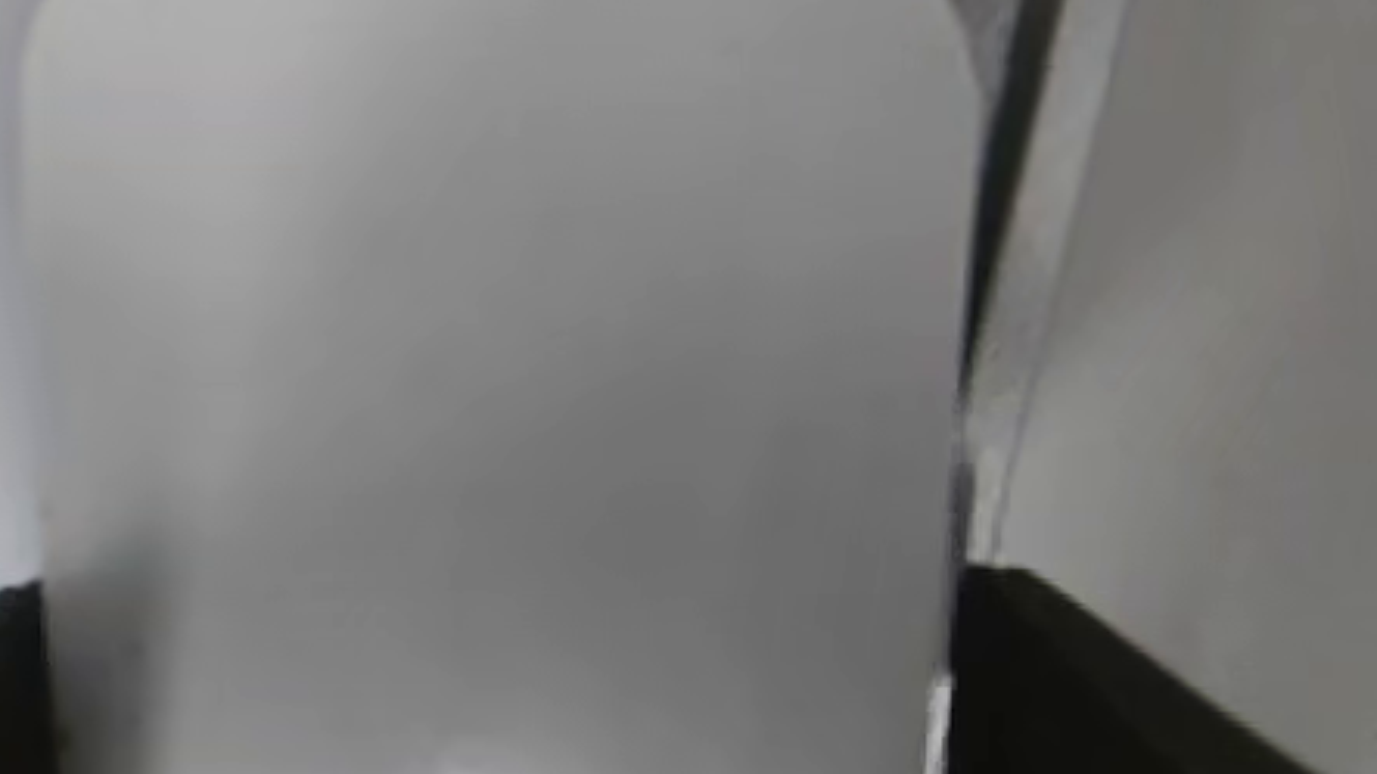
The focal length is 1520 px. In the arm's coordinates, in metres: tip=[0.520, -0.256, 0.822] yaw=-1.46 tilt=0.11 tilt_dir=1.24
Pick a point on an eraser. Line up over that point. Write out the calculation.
Eraser: at (498, 477)
Where the gripper would land: (505, 676)
Gap right in the image ≈ 0.001 m
Gap up in the image ≈ 0.024 m
Image right, in the arm's axes = (cos(yaw), sin(yaw)) = (cos(-1.46), sin(-1.46)) = (0.111, -0.994)
Image up, in the arm's axes = (-sin(yaw), cos(yaw)) = (0.994, 0.111)
Move = gap right × image right + gap up × image up = 0.001 × (0.111, -0.994) + 0.024 × (0.994, 0.111) = (0.024, 0.002) m
Target = tip + move = (0.520, -0.256) + (0.024, 0.002) = (0.544, -0.254) m
Length of the move = √(0.024² + 0.002²) = 0.024 m
Lined up before moving (within 0.02 m)? 0.024 ≥ 0.02, so no
